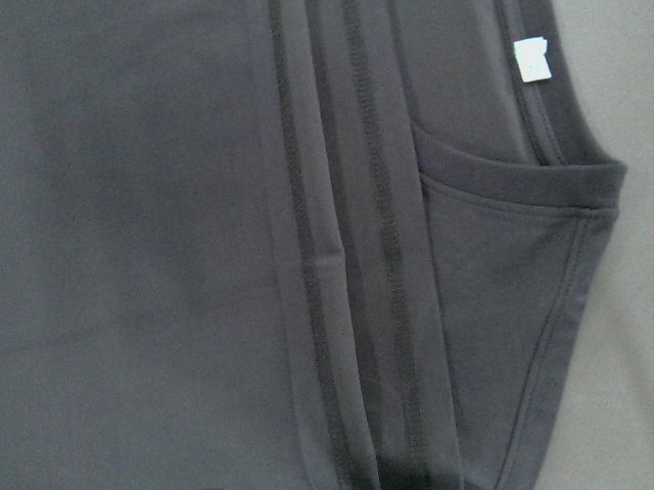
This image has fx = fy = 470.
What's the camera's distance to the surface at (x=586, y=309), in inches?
7.9 inches, roughly.
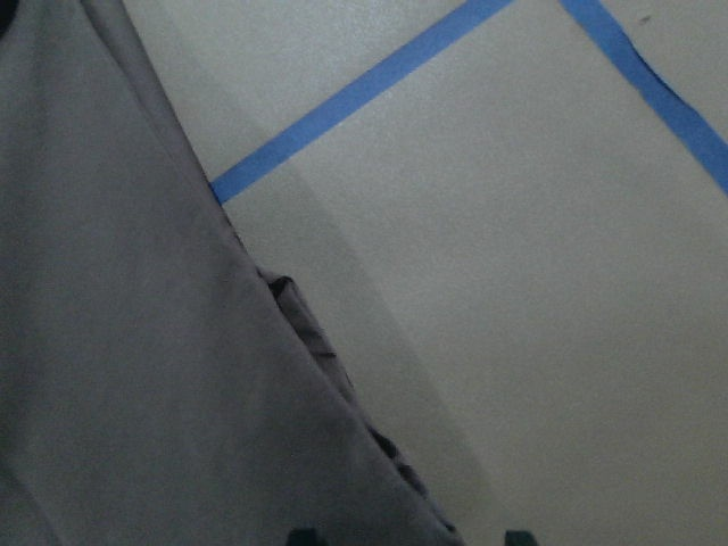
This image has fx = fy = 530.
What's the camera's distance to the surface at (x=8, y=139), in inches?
8.4 inches, roughly.
